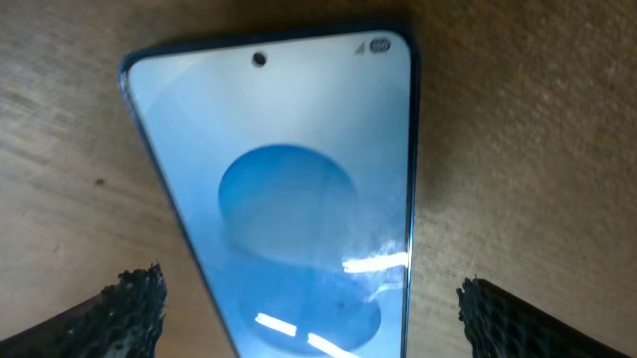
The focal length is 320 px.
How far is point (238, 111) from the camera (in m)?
0.091
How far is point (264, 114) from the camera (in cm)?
9.1
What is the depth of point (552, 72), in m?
0.088
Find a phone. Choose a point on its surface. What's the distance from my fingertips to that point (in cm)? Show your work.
Where the fingertips would meet: pixel (315, 294), depth ~ 9.5 cm
Phone: pixel (275, 114), depth ~ 9.0 cm
Forward = object depth - fingertip depth = 9.0 - 9.5 = -0.5 cm
Right of the fingertips ~ -1.1 cm
Down from the fingertips ~ -5.2 cm
Distance = sqrt(forward**2 + right**2 + down**2) = sqrt((-0.5)**2 + (-1.1)**2 + (-5.2)**2) = 5.3 cm
